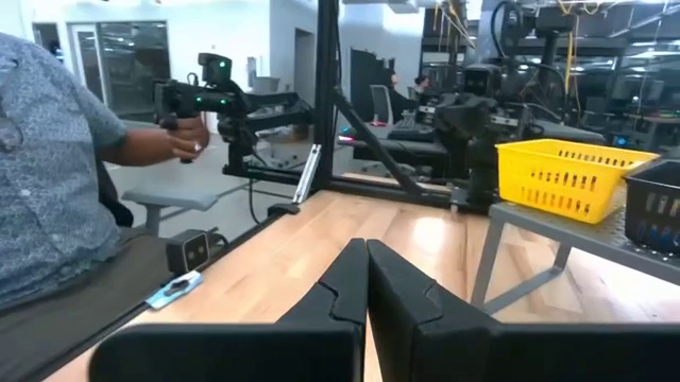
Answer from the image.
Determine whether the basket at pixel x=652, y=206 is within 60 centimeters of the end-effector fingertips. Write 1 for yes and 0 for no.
1
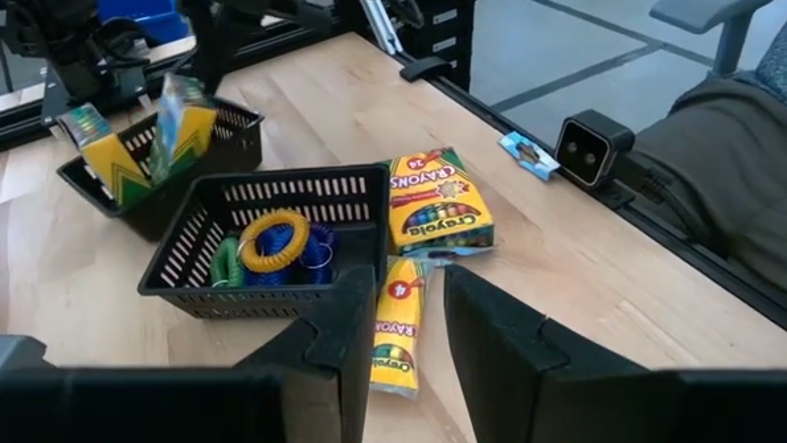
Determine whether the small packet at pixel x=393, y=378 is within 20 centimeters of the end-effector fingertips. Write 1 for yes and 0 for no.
1
